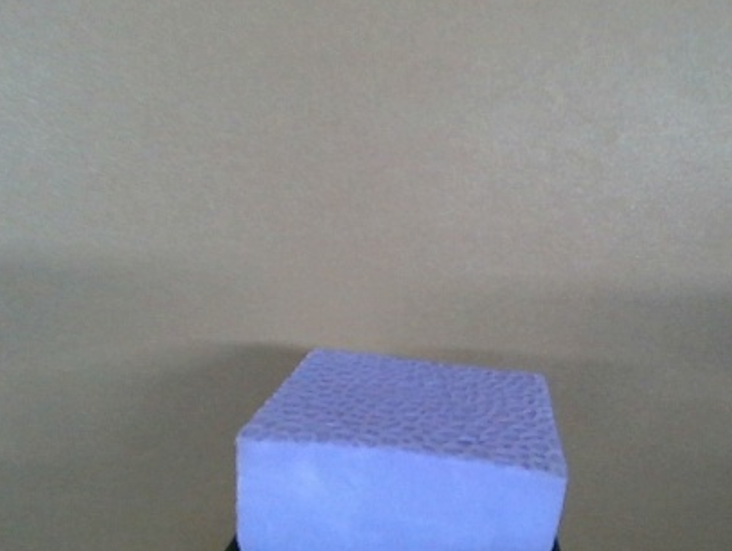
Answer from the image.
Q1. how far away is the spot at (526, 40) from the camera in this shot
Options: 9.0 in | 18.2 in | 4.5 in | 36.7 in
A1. 9.0 in

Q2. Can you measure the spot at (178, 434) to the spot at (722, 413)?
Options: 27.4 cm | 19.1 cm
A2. 19.1 cm

